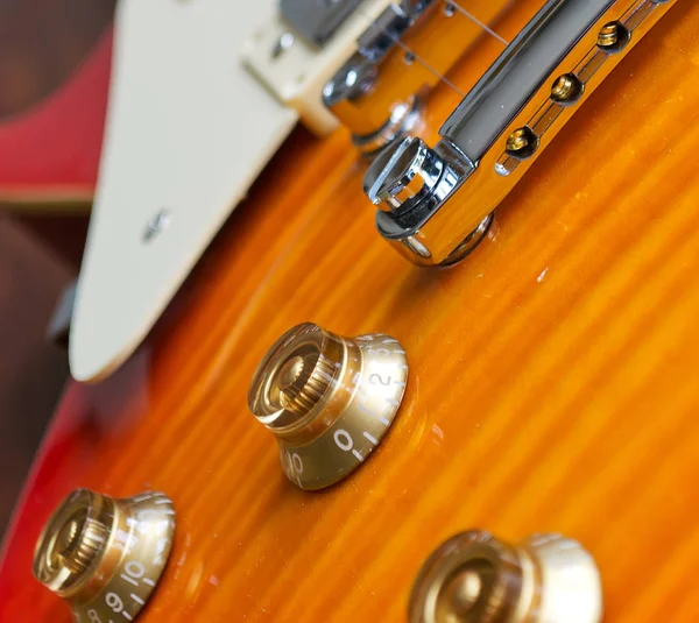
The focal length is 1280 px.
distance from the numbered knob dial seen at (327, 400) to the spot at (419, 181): 3.5 centimetres.
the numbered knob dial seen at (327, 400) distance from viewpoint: 19.0 centimetres.
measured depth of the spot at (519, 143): 19.1 centimetres.
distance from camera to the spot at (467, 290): 19.6 centimetres.
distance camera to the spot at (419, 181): 18.6 centimetres.
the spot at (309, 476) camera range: 19.6 centimetres.
